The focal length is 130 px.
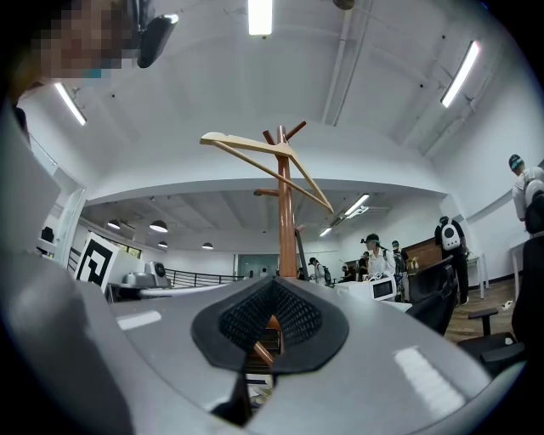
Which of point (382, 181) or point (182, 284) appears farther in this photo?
point (182, 284)

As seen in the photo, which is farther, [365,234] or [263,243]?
[263,243]

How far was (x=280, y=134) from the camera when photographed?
1.296 ft

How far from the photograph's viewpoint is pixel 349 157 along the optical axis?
5.008ft

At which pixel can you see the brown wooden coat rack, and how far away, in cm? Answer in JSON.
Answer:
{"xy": [286, 212], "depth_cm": 26.6}

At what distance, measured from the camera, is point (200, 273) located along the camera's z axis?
580.4cm

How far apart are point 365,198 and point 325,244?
365.2 centimetres

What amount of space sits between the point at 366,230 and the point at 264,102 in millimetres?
5303

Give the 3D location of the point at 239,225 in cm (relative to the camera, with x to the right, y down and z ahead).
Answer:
(-184.3, 52.8, 635.1)

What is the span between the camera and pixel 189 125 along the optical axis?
5.902 feet

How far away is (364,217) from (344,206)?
1.110m

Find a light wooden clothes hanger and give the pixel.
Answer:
(255, 148)

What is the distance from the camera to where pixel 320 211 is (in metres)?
5.000

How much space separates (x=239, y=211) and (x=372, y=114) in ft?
16.813

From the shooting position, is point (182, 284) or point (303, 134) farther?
point (182, 284)

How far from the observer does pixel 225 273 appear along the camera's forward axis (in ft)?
19.346

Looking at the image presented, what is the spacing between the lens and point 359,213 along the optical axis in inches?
141.23

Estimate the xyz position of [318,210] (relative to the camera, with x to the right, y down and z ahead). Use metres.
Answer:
(1.688, -0.195, 4.887)

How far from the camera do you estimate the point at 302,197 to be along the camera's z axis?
163.25 inches
